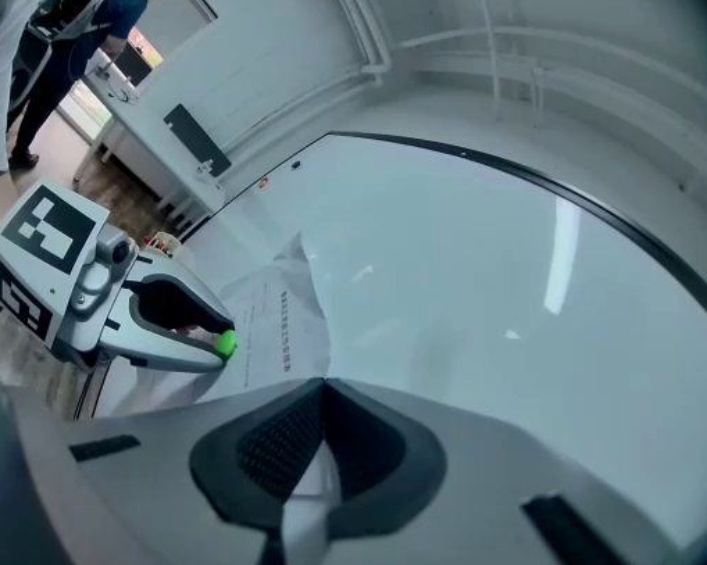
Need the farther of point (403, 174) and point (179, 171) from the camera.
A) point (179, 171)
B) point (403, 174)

A

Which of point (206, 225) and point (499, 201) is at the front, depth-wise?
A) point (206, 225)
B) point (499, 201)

B

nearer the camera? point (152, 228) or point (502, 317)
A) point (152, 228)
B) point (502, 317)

B

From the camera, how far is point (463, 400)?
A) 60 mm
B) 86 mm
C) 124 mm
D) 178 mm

B

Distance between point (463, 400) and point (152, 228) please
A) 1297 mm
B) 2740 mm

B

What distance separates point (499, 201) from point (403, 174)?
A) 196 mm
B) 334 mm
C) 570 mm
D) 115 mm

D

